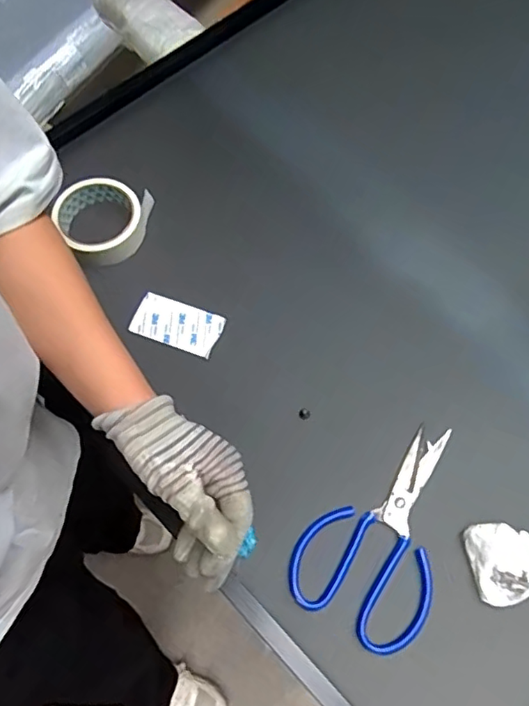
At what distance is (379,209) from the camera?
0.837m

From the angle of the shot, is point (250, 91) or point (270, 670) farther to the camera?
point (270, 670)

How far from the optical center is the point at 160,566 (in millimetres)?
1303

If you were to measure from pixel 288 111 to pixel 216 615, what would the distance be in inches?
42.47

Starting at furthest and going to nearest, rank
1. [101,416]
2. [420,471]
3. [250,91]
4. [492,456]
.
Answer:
[250,91], [492,456], [420,471], [101,416]

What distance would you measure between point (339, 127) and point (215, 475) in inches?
25.48

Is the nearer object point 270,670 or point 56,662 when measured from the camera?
point 56,662

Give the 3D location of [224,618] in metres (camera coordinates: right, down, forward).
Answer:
(-0.093, 0.614, 1.281)

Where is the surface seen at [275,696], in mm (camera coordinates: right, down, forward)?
(25, 759, 1223)

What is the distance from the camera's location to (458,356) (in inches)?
24.95

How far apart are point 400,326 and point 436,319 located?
44 millimetres

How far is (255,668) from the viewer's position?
49.10 inches

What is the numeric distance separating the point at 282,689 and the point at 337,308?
96.1 cm

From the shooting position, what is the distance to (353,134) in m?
0.842

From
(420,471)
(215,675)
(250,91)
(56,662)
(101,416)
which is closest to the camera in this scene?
(101,416)

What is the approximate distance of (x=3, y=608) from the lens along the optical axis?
0.497 metres

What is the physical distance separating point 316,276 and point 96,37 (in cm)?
118.8

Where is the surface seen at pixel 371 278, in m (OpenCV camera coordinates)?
(0.131, -0.091, 0.679)

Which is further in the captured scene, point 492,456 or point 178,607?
point 178,607

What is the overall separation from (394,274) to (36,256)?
42.4 cm

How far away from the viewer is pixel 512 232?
79.2 cm

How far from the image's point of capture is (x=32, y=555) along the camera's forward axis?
0.511 m

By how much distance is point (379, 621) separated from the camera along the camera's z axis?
51.8 cm
